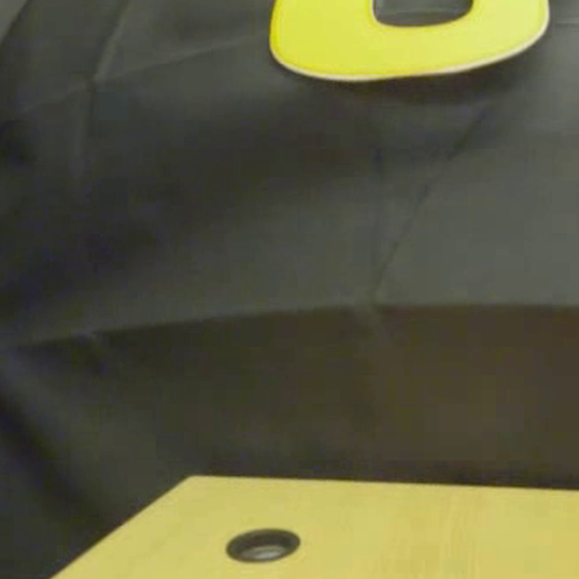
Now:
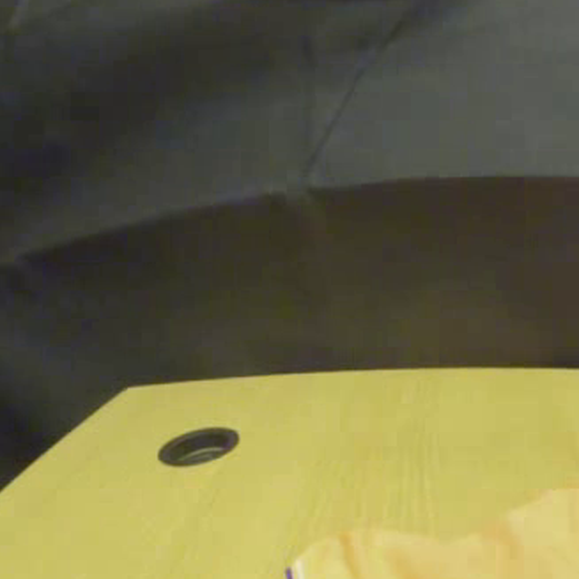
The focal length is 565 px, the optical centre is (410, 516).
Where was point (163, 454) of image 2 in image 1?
[229, 548]
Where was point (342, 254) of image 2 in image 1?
[402, 371]
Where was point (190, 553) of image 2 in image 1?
out of view
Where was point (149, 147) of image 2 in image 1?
[227, 247]
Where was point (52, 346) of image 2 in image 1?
[119, 424]
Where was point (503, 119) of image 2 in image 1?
[555, 250]
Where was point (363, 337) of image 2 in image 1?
[415, 449]
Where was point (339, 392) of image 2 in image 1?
[390, 500]
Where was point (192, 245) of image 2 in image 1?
[262, 348]
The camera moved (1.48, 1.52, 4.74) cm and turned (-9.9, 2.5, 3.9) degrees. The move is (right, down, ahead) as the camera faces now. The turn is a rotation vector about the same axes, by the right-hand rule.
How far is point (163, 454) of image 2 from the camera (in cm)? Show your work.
In image 1: (229, 548)
Lens distortion: too large to triangulate
Depth ≈ 38.6 cm
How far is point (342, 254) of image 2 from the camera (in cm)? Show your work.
In image 1: (402, 371)
Lens distortion: too large to triangulate
Depth ≈ 44.0 cm
